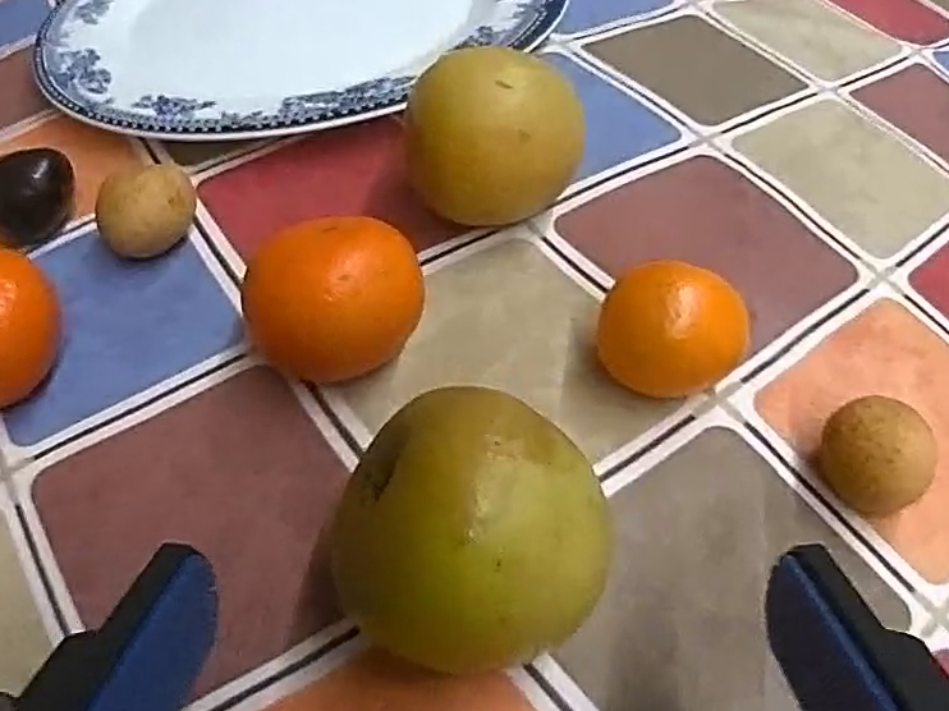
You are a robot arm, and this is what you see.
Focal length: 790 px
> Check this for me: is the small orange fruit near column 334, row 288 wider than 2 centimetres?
Yes.
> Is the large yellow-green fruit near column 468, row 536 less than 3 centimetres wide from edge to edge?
No.
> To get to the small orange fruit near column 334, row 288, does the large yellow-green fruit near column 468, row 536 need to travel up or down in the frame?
Up.
